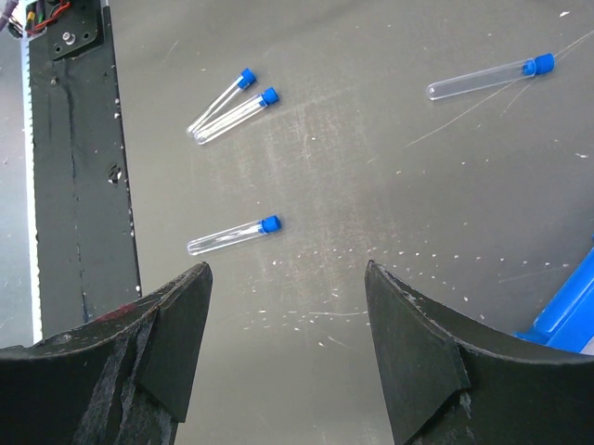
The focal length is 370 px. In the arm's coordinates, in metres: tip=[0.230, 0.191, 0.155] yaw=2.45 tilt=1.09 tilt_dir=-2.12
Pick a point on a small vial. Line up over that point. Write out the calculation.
Small vial: pixel (266, 226)
Where the gripper would land: (338, 287)
Offset right in the image ≈ -0.056 m
Offset up in the image ≈ 0.049 m
Image right, in the arm's axes = (cos(yaw), sin(yaw)) = (cos(2.45), sin(2.45)) = (-0.770, 0.638)
Image up, in the arm's axes = (-sin(yaw), cos(yaw)) = (-0.638, -0.770)
Move = offset right * image right + offset up * image up = -0.056 * (-0.770, 0.638) + 0.049 * (-0.638, -0.770) = (0.012, -0.073) m
Goal = tip + move = (0.230, 0.191) + (0.012, -0.073) = (0.242, 0.118) m
Distance to move = sqrt(0.012^2 + (-0.073)^2) = 0.074 m
Lined up to begin with (within 0.02 m)? 0.074 >= 0.02, so no
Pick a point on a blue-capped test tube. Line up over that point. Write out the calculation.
Blue-capped test tube: pixel (518, 69)
Where the gripper would land: (338, 287)
Offset right in the image ≈ 0.144 m
Offset up in the image ≈ 0.162 m
Image right, in the arm's axes = (cos(yaw), sin(yaw)) = (cos(2.45), sin(2.45)) = (-0.770, 0.638)
Image up, in the arm's axes = (-sin(yaw), cos(yaw)) = (-0.638, -0.770)
Move = offset right * image right + offset up * image up = 0.144 * (-0.770, 0.638) + 0.162 * (-0.638, -0.770) = (-0.214, -0.033) m
Goal = tip + move = (0.230, 0.191) + (-0.214, -0.033) = (0.016, 0.158) m
Distance to move = sqrt((-0.214)^2 + (-0.033)^2) = 0.217 m
Lined up to begin with (within 0.02 m)? 0.217 >= 0.02, so no
